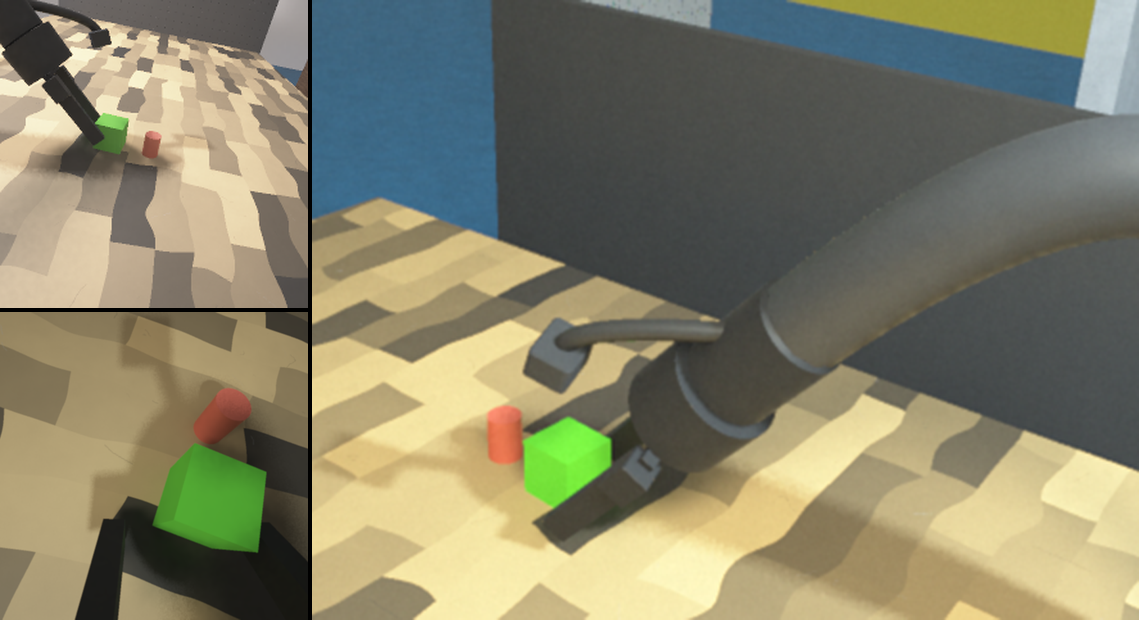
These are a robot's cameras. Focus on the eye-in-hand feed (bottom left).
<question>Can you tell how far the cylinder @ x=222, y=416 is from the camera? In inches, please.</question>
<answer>6</answer>
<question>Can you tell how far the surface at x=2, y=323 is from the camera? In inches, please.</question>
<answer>6</answer>
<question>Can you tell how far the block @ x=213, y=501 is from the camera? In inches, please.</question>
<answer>4</answer>
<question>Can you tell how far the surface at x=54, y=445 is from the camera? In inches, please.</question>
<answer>6</answer>
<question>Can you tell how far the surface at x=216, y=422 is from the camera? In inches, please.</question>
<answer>6</answer>
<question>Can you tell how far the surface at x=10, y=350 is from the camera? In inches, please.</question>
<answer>6</answer>
